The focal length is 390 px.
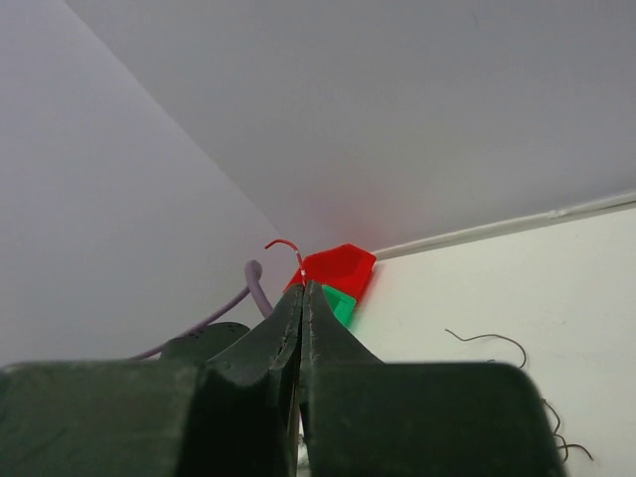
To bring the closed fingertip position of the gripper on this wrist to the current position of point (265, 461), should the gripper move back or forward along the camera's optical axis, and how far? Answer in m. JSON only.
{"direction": "back", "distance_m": 0.088}

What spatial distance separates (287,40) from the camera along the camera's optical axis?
2.097 feet

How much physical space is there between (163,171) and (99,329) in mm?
354

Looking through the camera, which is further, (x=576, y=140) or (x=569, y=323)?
(x=576, y=140)

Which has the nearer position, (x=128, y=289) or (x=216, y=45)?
(x=216, y=45)

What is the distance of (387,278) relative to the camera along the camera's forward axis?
789 mm

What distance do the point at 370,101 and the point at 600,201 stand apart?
1.252ft

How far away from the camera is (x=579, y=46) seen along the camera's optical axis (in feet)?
1.52

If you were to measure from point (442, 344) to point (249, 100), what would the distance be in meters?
0.57

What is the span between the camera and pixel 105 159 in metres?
0.79

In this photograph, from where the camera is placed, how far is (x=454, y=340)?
21.85 inches

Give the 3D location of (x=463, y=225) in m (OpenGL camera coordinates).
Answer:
(0.273, 0.030, -0.742)

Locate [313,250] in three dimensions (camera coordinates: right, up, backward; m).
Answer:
(-0.016, -0.026, -1.030)

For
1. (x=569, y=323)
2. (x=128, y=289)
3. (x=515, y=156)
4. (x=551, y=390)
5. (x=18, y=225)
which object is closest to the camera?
(x=551, y=390)

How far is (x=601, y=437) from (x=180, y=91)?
35.42 inches

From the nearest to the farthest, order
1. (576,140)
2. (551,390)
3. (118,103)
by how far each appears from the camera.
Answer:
(551,390)
(576,140)
(118,103)

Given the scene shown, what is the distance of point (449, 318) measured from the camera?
594 mm

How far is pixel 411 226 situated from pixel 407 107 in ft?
0.86

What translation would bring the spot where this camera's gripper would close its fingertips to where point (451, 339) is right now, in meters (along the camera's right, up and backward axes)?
(0.194, -0.122, -0.411)

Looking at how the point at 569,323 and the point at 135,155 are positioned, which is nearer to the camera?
the point at 569,323

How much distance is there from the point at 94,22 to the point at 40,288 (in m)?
0.56

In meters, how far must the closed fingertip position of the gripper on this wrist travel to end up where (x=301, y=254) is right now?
0.89

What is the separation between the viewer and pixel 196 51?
2.444 ft

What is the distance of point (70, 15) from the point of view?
0.80m

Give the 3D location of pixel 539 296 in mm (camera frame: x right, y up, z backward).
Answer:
(292, -74, -518)

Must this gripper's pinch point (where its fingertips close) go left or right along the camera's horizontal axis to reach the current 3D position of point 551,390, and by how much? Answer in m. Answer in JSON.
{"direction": "right", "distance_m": 0.254}

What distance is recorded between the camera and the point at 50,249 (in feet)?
2.30
